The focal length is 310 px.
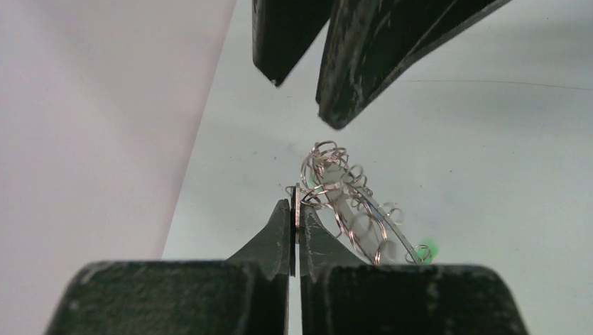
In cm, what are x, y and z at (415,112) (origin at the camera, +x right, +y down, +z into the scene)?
(14.7, -6.8, 37.5)

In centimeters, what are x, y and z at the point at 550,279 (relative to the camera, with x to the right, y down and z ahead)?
(23.1, 10.2, 27.1)

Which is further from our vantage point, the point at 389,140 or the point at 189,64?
the point at 189,64

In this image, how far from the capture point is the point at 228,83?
0.629 meters

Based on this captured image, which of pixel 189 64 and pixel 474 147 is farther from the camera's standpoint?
pixel 189 64

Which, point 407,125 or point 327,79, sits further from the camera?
point 407,125

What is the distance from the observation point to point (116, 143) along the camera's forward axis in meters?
0.569

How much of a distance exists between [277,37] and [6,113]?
55.6 cm

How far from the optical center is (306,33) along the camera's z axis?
0.099 meters

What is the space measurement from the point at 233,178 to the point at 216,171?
0.054 meters

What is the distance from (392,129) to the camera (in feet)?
1.278

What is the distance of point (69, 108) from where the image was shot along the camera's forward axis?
50.4cm

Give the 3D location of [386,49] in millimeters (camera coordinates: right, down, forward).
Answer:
(22, -29, 75)

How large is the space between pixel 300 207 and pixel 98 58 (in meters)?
0.549

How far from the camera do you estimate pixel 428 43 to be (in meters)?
0.082

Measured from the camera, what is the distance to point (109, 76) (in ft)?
1.754

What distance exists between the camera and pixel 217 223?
1.897ft

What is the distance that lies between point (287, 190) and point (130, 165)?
0.331 metres

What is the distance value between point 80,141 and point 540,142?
0.654m

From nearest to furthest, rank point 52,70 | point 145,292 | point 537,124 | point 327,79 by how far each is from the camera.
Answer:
1. point 145,292
2. point 327,79
3. point 537,124
4. point 52,70

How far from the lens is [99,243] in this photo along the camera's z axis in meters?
0.588

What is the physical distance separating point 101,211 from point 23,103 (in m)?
0.216

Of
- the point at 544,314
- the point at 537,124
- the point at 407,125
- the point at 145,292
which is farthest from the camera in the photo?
the point at 407,125
